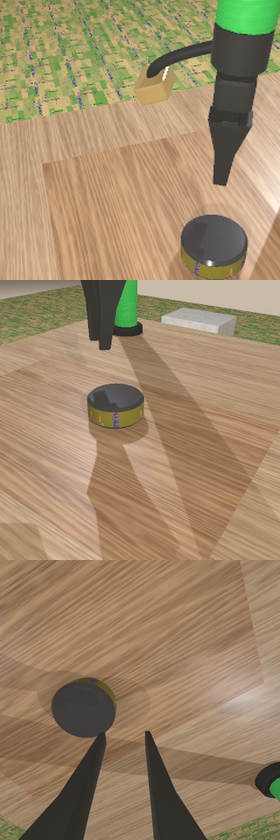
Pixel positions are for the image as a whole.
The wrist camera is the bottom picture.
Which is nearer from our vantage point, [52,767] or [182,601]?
[182,601]

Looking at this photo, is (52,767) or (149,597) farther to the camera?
(52,767)

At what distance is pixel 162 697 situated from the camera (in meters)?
0.22

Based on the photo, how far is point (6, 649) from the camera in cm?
17.8

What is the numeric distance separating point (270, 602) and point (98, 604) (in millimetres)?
231

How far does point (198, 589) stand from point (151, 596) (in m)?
0.06

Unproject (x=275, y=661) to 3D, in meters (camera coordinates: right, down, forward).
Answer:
(0.215, -0.061, 0.213)

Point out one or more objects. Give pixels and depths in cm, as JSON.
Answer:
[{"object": "can", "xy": [84, 707], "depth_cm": 17.8}]

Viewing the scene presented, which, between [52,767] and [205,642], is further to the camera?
[52,767]

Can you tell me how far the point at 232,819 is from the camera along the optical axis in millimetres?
357

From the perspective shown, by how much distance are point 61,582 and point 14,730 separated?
228 millimetres

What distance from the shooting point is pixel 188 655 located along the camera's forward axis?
0.20m

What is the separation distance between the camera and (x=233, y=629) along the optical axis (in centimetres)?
19.1

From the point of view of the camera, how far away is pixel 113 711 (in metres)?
0.19

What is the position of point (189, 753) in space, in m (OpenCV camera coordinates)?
(0.098, 0.105, 0.265)

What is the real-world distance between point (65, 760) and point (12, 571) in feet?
0.90

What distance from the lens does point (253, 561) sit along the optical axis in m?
0.17

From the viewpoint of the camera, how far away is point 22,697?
0.663ft
